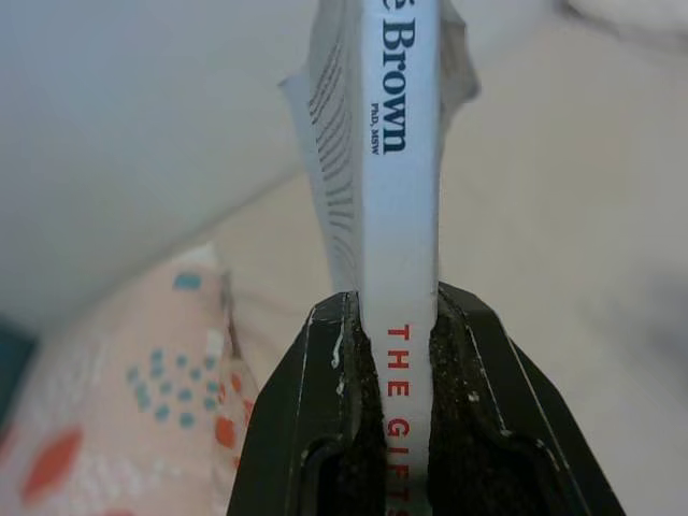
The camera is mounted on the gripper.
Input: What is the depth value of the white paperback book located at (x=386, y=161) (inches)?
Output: Roughly 2.7 in from the viewpoint.
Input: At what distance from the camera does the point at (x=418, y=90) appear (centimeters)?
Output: The depth is 6.8 cm.
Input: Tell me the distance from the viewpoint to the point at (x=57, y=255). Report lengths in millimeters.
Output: About 837 mm.
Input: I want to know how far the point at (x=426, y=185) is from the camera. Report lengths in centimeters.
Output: About 6.9 cm.
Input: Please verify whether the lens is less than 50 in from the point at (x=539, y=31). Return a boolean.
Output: true
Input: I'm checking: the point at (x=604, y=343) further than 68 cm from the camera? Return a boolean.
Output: false
